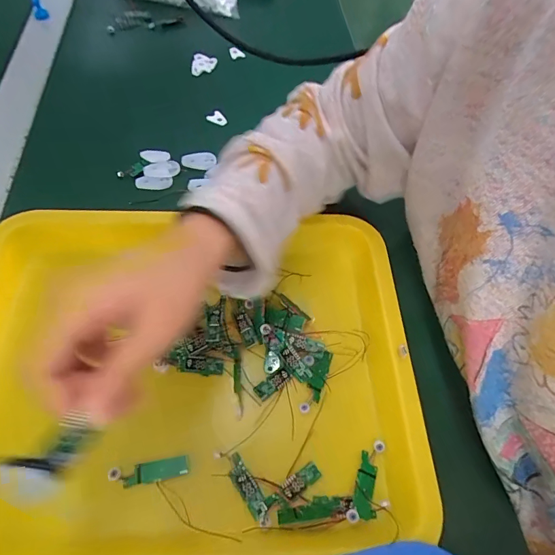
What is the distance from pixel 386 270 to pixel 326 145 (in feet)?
0.377

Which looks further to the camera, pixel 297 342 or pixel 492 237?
pixel 297 342

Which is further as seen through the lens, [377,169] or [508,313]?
[377,169]

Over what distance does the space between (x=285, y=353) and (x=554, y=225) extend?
0.190 meters

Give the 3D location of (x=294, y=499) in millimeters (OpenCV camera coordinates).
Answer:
(12, 147, 262)

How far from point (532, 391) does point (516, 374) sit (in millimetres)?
15

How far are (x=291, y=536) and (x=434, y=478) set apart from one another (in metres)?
0.097

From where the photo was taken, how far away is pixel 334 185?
331mm

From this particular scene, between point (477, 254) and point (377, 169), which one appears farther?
point (377, 169)

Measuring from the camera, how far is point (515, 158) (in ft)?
0.689

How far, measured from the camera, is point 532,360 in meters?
0.222

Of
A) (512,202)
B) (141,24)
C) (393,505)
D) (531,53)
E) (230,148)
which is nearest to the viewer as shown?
(531,53)

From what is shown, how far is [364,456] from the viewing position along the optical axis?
0.279 metres

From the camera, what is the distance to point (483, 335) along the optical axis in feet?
0.809

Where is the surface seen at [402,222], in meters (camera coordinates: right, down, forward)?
(0.122, -0.054, 0.386)

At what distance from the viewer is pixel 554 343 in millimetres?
207

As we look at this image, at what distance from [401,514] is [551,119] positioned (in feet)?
0.791

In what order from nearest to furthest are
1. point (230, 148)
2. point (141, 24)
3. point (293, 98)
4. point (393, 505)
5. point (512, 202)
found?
point (512, 202), point (393, 505), point (230, 148), point (293, 98), point (141, 24)

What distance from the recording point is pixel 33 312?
1.050 ft

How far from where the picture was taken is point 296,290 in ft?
1.161

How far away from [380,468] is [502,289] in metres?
0.145

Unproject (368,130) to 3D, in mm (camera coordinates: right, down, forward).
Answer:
(65, -105, 283)

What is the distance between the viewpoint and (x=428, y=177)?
0.285 meters
